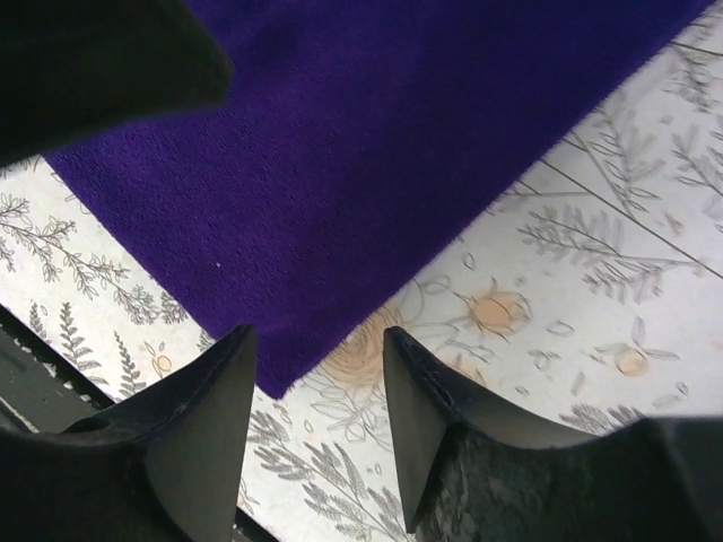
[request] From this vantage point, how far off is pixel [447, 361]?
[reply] roughly 19.0 centimetres
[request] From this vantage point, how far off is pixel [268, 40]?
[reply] roughly 16.5 centimetres
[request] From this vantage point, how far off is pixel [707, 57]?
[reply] roughly 15.1 centimetres
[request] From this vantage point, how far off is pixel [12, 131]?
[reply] roughly 8.8 centimetres
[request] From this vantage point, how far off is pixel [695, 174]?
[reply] roughly 15.9 centimetres
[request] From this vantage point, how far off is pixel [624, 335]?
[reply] roughly 17.6 centimetres
